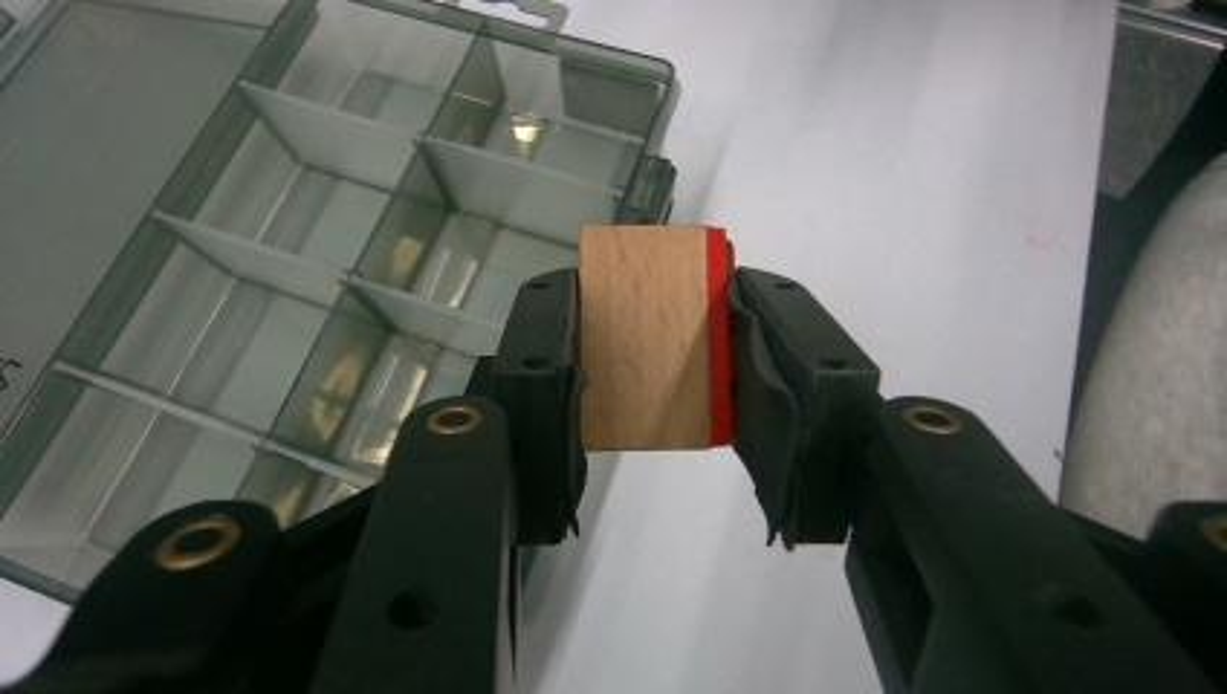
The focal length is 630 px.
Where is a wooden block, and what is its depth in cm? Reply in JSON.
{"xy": [652, 267], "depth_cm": 9.1}
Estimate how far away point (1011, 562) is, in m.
0.052
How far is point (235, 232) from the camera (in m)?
0.222
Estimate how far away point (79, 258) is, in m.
0.219
